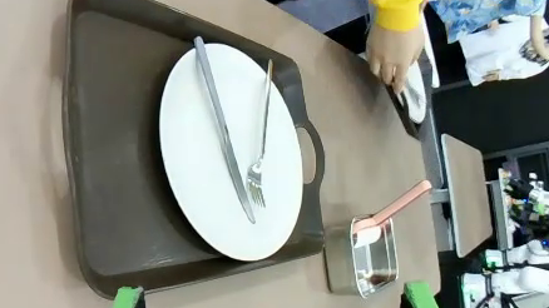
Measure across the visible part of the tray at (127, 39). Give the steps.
Real size ≈ 28.1 cm
Opposite edges: (178, 11), (209, 278)
Apparent size = √((209 - 178)² + (278 - 11)²) = 269 px
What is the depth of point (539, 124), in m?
3.774
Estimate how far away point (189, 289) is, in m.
0.450
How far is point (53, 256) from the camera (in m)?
0.335
